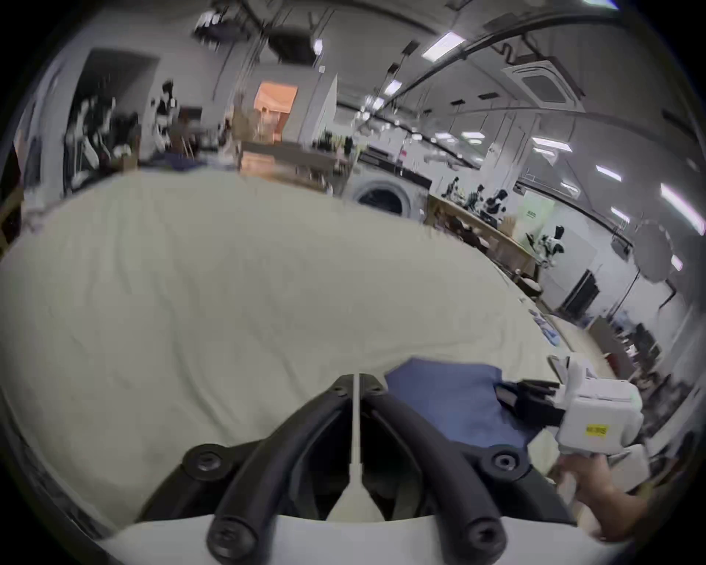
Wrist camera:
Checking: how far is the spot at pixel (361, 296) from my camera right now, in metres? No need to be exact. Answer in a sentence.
Measured from the camera, the spot at pixel (361, 296) is 0.34 m away.
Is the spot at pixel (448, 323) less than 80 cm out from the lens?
Yep.
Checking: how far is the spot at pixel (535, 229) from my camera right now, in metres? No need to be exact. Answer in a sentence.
From the lens, the spot at pixel (535, 229) is about 3.45 m away.
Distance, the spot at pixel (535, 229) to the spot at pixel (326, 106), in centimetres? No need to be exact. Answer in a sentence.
distance from the spot at pixel (535, 229) to the spot at pixel (326, 106) is roughly 657 cm
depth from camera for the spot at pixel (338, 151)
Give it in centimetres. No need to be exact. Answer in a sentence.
The spot at pixel (338, 151) appears at a camera distance of 238 cm.
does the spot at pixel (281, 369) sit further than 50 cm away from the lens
Nope.
